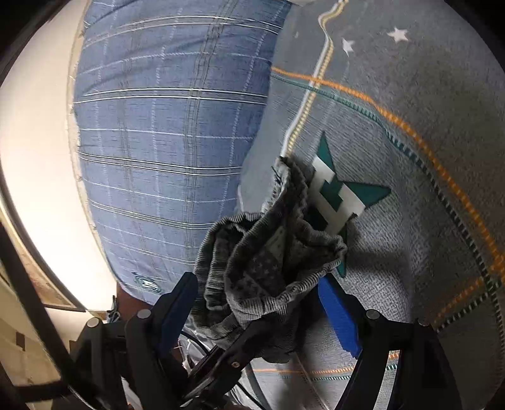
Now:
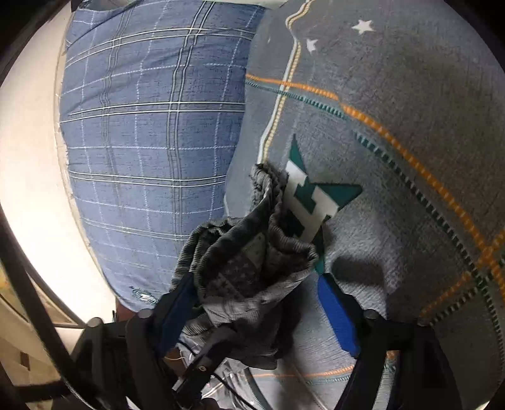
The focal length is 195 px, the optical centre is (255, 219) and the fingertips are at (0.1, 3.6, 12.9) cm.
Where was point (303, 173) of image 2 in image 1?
[331, 170]
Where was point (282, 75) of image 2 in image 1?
[311, 71]
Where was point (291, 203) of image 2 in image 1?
[316, 198]
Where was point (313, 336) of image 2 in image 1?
[325, 333]
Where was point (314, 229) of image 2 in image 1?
[339, 226]
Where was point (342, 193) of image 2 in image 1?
[370, 193]
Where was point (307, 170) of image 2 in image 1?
[335, 167]
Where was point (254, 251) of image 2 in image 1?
[276, 245]
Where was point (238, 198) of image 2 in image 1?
[256, 191]
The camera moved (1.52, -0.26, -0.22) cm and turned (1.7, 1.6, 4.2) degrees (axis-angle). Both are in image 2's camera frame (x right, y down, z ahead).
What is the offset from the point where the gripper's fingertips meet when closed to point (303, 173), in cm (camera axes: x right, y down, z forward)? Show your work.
Same point in image 1: (331, 170)
Lens distortion: too large to triangulate
Depth by eye ≈ 14.8 cm
Right of the camera ≈ 3.8 cm
Down from the camera ≈ -3.7 cm
From the fingertips = (right, down, depth) − fingertips = (3.8, -3.7, 14.8) − (0.1, 3.6, 12.9) = (3.7, -7.3, 1.9) cm
If I closed now, would that point be between the fingertips? no
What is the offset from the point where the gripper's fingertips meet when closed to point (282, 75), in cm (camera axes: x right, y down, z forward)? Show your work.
Same point in image 1: (311, 71)
Lens distortion: too large to triangulate
Depth by eye ≈ 15.3 cm
Right of the camera ≈ 2.6 cm
Down from the camera ≈ -14.4 cm
From the fingertips = (right, down, depth) − fingertips = (2.6, -14.4, 15.3) − (0.1, 3.6, 12.9) = (2.5, -18.0, 2.4) cm
If I closed now, would that point be between the fingertips? no
